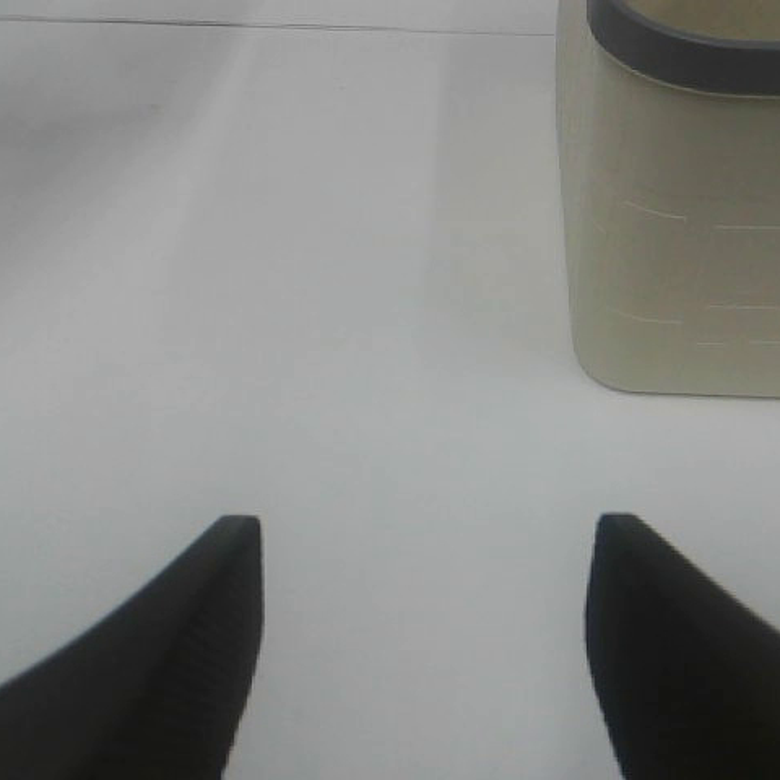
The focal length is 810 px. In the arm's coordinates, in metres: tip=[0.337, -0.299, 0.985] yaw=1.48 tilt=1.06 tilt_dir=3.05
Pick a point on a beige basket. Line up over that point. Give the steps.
Beige basket: at (748, 210)
Where the gripper would land: below the picture
Offset right in the picture ≈ 0.130 m
Offset up in the picture ≈ 0.197 m
Picture right, in the arm's axes = (cos(yaw), sin(yaw)) = (cos(1.48), sin(1.48)) = (0.091, 0.996)
Picture up, in the arm's axes = (-sin(yaw), cos(yaw)) = (-0.996, 0.091)
Move = offset right × picture right + offset up × picture up = 0.130 × (0.091, 0.996) + 0.197 × (-0.996, 0.091) = (-0.184, 0.147) m
Target = tip + move = (0.337, -0.299) + (-0.184, 0.147) = (0.153, -0.152) m
Distance to move = √((-0.184)² + 0.147²) = 0.236 m
Lined up already (within 0.02 m)? 0.236 ≥ 0.02, so no
